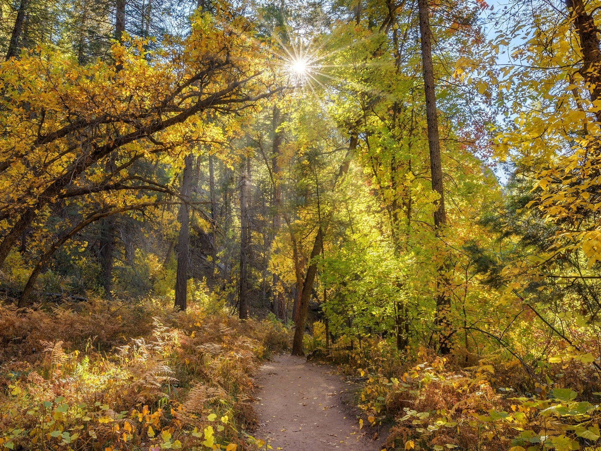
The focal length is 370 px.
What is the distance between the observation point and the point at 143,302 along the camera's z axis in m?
12.3

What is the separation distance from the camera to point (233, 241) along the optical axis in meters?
22.3

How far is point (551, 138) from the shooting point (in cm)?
349

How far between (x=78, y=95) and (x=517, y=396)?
8.77 m

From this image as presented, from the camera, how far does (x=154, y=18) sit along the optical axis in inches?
429

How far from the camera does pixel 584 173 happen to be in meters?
2.79

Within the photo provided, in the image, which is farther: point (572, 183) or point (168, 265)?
point (168, 265)

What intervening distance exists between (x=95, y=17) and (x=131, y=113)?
8.40m

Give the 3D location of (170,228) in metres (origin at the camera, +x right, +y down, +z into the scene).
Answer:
(-10.11, 0.22, 27.75)

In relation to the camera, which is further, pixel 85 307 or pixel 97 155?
pixel 85 307

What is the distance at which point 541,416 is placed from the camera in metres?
3.52

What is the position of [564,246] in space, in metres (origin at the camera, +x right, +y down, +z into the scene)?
(2.50, 0.20, 3.62)

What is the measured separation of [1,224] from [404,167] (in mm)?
9864

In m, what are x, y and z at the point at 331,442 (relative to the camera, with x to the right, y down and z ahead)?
(0.44, 3.17, 5.37)

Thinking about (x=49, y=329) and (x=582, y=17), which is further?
(x=49, y=329)

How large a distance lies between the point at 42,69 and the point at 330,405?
8.41m

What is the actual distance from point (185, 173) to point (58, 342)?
9123mm

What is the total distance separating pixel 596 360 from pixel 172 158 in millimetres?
9009

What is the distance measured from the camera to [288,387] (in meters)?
8.55

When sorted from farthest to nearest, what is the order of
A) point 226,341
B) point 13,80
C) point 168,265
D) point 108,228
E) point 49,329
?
point 168,265
point 108,228
point 226,341
point 49,329
point 13,80

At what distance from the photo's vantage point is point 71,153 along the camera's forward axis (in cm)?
818

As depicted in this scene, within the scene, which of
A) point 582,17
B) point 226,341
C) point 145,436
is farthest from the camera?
point 226,341

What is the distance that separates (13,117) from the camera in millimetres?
7561
